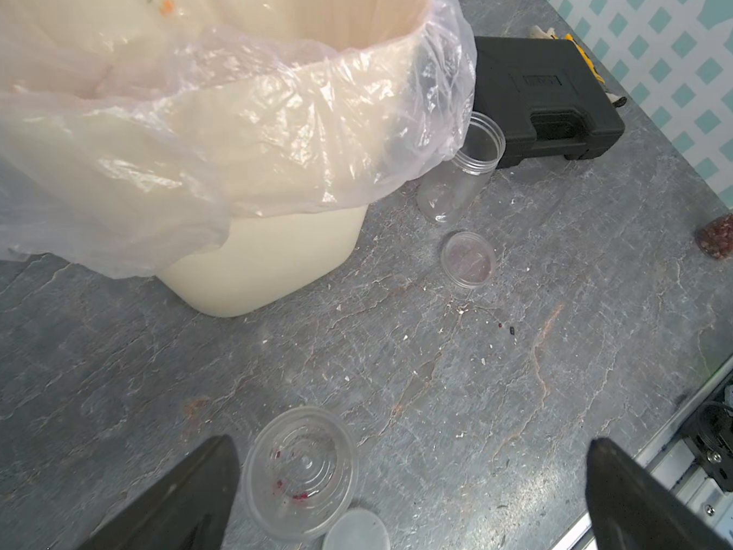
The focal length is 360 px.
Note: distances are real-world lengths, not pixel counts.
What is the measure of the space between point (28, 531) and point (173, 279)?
0.202m

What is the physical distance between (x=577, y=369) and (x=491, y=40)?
440 mm

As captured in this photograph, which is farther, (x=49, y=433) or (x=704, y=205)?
(x=704, y=205)

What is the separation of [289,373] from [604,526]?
30.7cm

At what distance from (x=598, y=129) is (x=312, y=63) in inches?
19.05

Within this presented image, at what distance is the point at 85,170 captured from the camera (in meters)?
0.135

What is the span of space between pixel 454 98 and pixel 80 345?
363 mm

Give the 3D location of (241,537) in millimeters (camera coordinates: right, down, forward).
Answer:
(-95, 193, 312)

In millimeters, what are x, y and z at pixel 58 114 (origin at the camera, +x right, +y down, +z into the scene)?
(-96, -48, 124)

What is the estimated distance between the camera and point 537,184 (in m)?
0.494

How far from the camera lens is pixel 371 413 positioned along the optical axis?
35.6cm

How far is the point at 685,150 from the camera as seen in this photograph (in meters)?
0.602

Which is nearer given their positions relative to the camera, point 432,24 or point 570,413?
point 432,24

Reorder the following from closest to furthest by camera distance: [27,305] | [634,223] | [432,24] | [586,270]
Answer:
[432,24] → [27,305] → [586,270] → [634,223]

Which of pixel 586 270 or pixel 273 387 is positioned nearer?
pixel 273 387

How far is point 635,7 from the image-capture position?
586 millimetres

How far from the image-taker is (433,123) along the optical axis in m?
0.191

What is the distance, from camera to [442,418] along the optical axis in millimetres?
361

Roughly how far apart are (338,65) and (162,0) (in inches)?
8.58

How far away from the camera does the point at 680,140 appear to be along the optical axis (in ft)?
1.973

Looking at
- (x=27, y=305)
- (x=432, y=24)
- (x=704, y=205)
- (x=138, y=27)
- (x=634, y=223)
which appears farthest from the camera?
(x=704, y=205)

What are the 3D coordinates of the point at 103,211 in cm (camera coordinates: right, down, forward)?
(-10.0, -2.4, 15.2)

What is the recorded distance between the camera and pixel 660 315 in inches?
17.31
